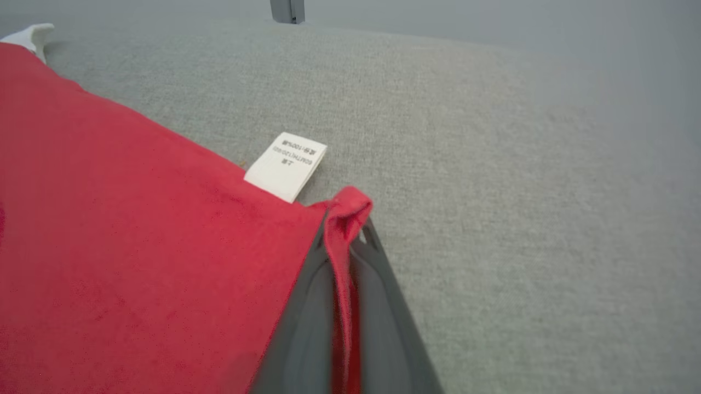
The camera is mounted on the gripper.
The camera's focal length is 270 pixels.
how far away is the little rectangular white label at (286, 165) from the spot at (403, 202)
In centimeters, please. Best guess: 5.8 centimeters.
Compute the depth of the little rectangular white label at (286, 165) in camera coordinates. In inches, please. That's 4.9 inches.
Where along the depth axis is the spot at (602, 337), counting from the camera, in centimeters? Roughly 9.8 centimeters from the viewpoint.
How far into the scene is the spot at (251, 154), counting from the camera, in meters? Close to 0.136 meters.
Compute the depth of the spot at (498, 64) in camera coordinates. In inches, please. Estimated at 8.7 inches.
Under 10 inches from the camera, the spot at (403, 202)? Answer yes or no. yes
